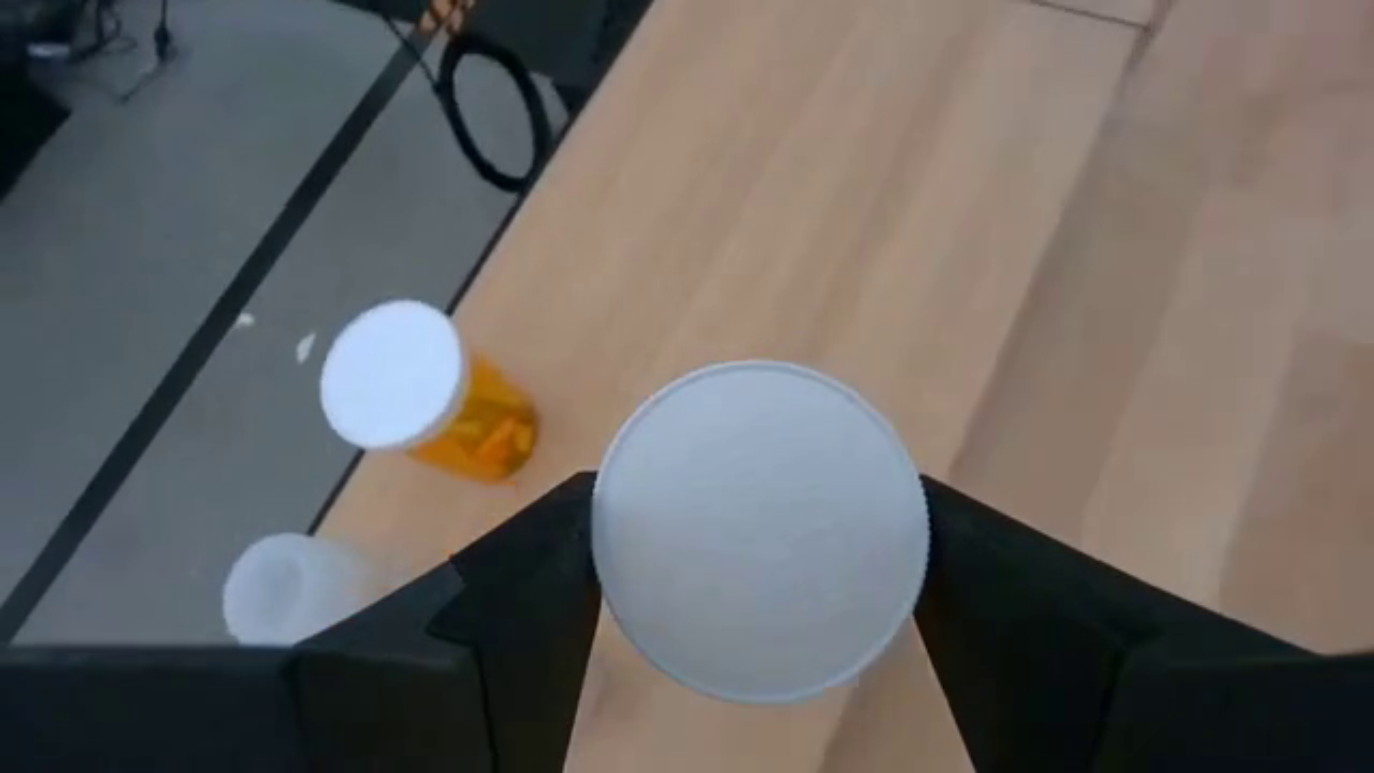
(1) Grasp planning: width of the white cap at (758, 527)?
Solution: 4.3 centimetres
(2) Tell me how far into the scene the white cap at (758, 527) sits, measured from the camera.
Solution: 8.8 centimetres
